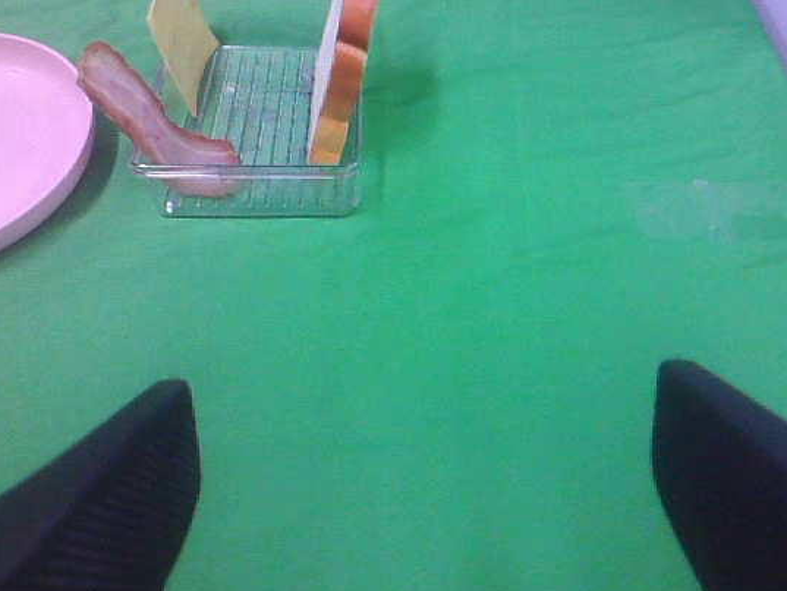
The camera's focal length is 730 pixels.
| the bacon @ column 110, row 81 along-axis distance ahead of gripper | 323 millimeters |
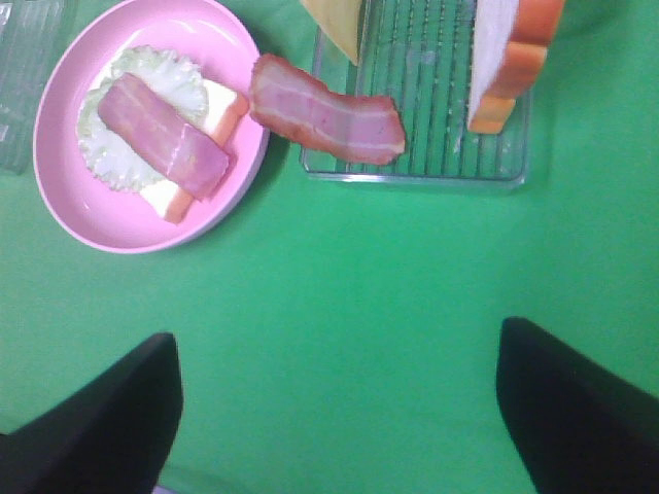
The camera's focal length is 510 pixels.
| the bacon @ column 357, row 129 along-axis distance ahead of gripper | 255 millimeters |
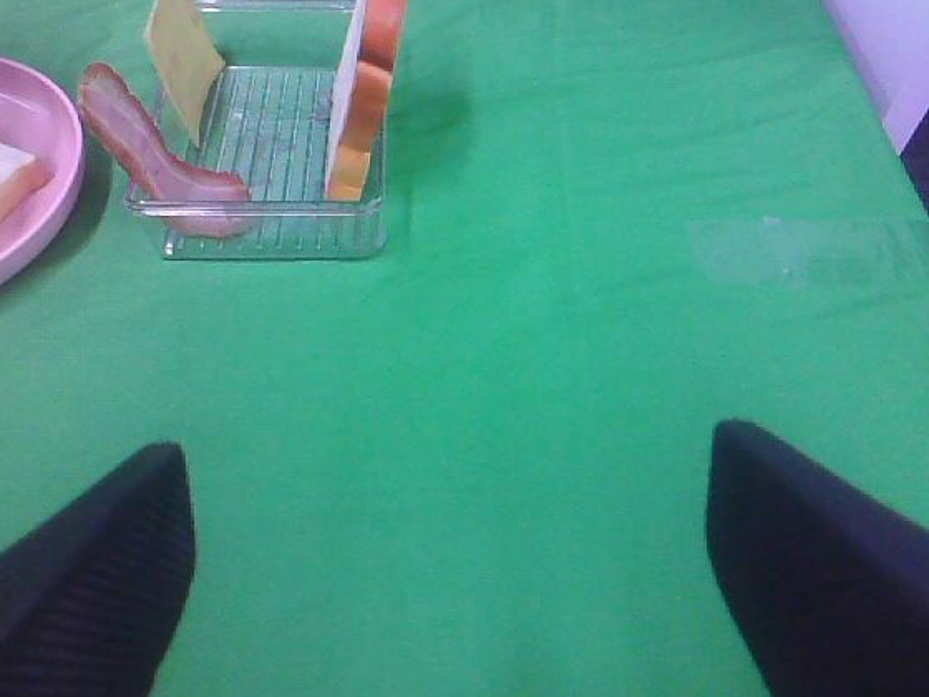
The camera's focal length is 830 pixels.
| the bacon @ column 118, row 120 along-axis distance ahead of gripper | 330 millimeters |
